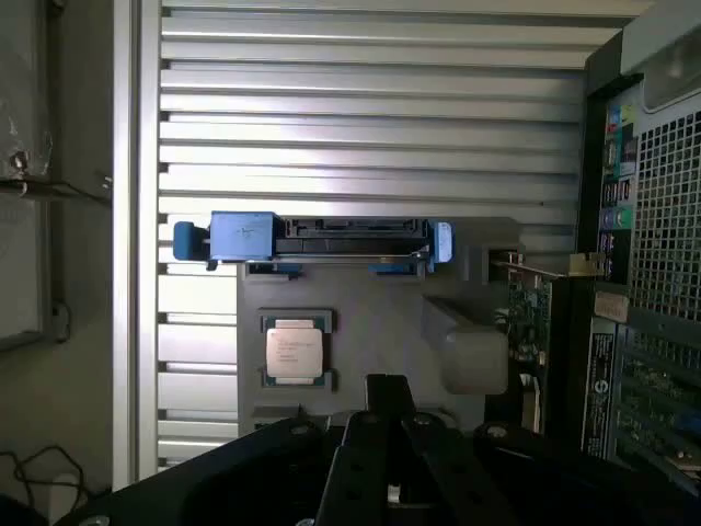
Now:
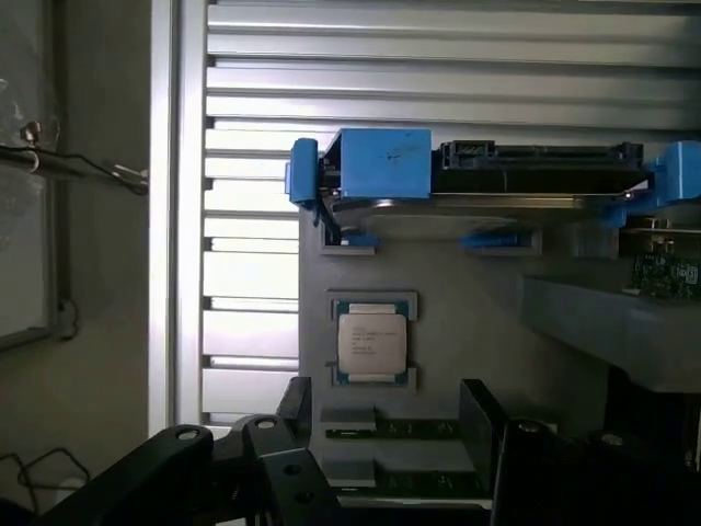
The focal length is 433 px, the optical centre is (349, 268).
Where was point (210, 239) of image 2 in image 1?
[165, 264]
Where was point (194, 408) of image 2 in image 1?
[151, 407]
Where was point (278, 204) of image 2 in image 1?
hidden
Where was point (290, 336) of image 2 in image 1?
[231, 346]
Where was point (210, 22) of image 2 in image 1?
[163, 84]
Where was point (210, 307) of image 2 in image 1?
[166, 321]
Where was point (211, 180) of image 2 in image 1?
[165, 215]
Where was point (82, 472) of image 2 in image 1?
[75, 468]
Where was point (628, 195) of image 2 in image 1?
[418, 255]
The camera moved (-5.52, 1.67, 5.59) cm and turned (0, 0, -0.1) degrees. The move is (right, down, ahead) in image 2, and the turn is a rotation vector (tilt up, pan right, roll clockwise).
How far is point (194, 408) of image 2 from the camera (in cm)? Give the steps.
Same point in image 1: (151, 407)
Lens distortion: small
Without the rotation = (151, 407) rotated by (0, 0, 0.1) degrees = (151, 407)
Parallax in x = 151 - 194 = -43 px
Pixels from centre = 151 - 349 = -198 px
Depth = (focal length × move right - pixels from centre × move ahead) / parallax = (433 × (-5.52) - (-198) × 5.59) / (-43) = (-2390.16 - (-1106.82)) / (-43) = -1283.34 / (-43) = 29.8 cm
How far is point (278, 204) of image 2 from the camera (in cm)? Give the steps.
Same point in image 1: hidden, so can't triangulate
Depth by eye ≈ 28.5 cm
